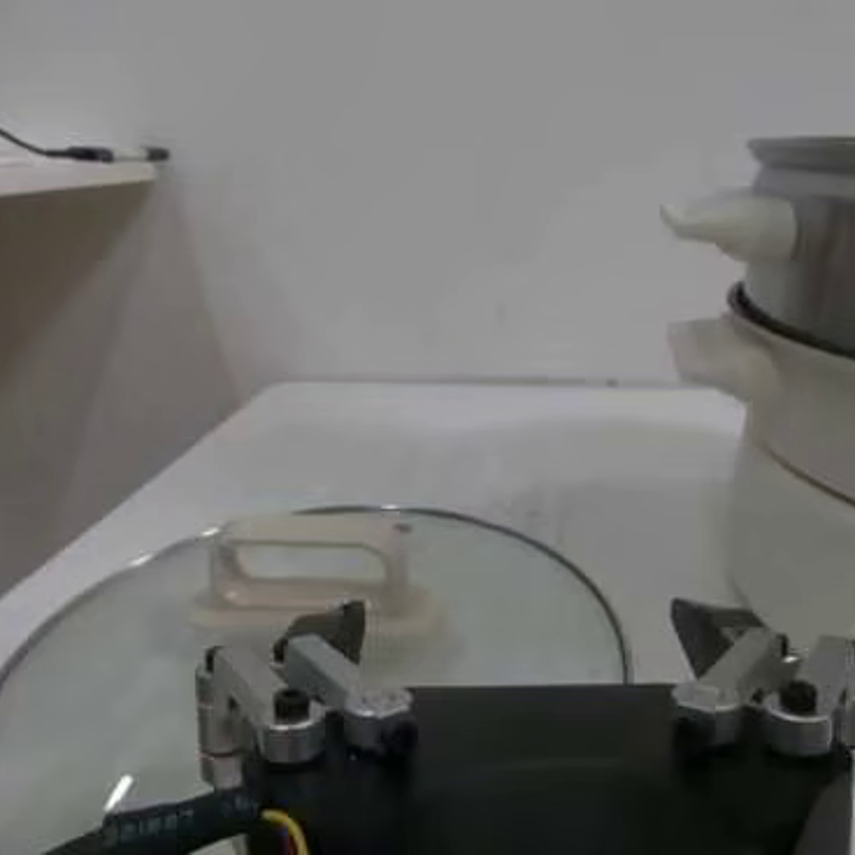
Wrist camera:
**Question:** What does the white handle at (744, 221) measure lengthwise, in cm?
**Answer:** 5.1 centimeters

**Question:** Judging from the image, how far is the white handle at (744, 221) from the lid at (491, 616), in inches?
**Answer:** 8.5 inches

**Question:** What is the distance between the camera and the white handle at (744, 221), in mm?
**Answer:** 306 millimeters

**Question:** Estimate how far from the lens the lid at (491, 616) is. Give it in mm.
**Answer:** 382 millimeters

